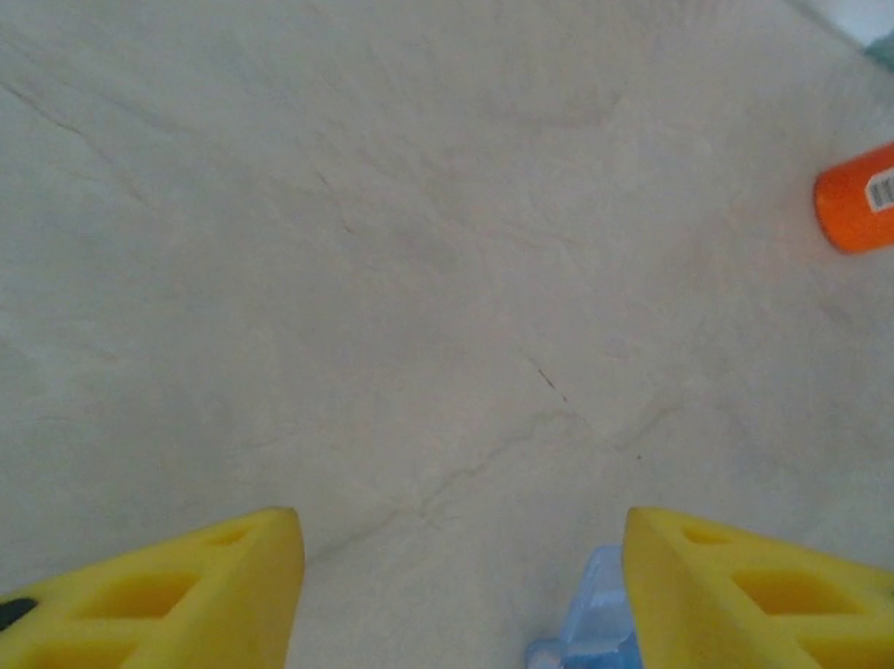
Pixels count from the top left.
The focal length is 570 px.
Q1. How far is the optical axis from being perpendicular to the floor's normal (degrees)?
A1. Approx. 64°

